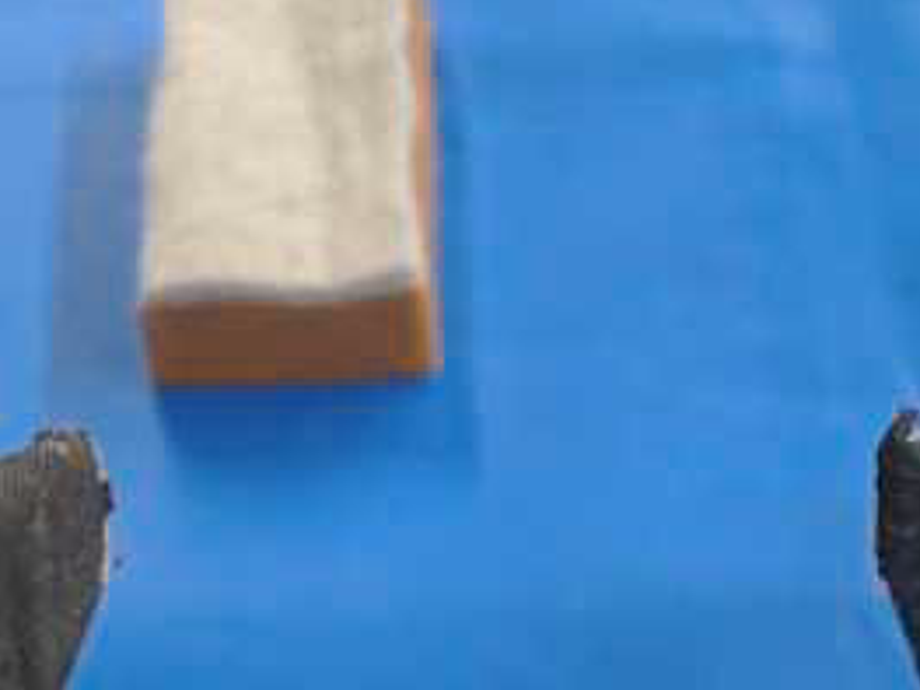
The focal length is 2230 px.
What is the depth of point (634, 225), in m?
0.464
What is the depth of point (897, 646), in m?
0.392
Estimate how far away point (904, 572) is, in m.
0.158
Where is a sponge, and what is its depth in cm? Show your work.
Location: (285, 141)
Edges: (144, 156), (431, 149)
Apparent size = sqrt((431 - 144)^2 + (156 - 149)^2) = 287 px
True size ≈ 5.7 cm
Depth = focal length * true size / apparent size = 2230 * 5.7 / 287 = 44.3 cm
